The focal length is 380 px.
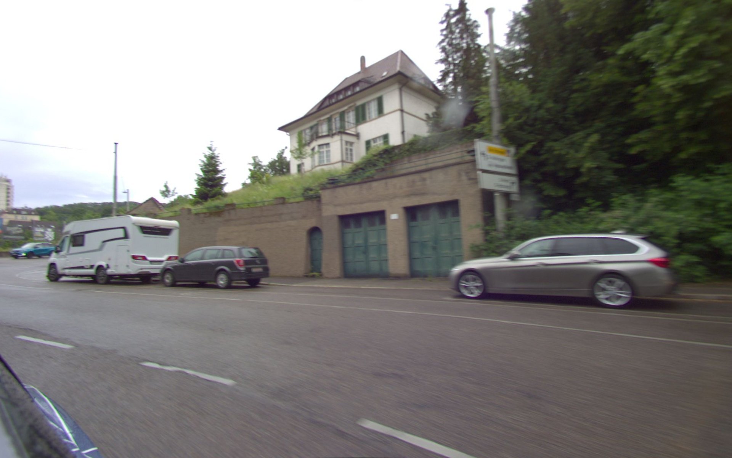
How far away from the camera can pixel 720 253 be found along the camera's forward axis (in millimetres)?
9377

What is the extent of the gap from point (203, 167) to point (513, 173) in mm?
21646

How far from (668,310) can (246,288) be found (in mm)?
11395

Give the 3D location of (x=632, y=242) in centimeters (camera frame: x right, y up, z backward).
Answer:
(511, -27, -714)

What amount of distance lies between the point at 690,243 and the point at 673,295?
3609mm

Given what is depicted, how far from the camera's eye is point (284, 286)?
13923 mm

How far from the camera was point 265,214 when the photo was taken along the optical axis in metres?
18.9

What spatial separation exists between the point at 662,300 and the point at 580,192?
982 cm

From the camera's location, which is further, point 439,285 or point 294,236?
point 294,236

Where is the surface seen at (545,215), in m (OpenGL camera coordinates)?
(6.62, 0.44, -13.57)

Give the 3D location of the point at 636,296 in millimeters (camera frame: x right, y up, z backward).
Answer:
(5147, -1249, -7086)

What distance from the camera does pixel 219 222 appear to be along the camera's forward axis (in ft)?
65.2

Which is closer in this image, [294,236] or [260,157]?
[294,236]

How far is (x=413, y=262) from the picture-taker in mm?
15153

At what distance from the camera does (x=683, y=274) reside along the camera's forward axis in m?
6.63

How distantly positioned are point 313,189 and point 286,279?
488 centimetres

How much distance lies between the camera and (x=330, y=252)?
16.9 m

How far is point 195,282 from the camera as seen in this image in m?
13.7

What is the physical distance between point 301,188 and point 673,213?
56.8ft

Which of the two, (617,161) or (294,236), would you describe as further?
(294,236)

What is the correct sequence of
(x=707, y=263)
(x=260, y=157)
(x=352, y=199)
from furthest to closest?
(x=260, y=157)
(x=352, y=199)
(x=707, y=263)

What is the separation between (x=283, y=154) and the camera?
4316 cm

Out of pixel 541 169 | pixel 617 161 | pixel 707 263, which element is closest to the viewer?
pixel 707 263
